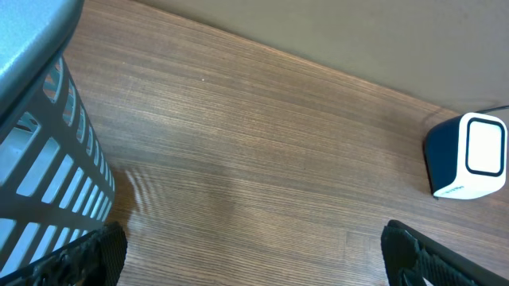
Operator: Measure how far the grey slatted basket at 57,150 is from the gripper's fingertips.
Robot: approx. 11.3cm
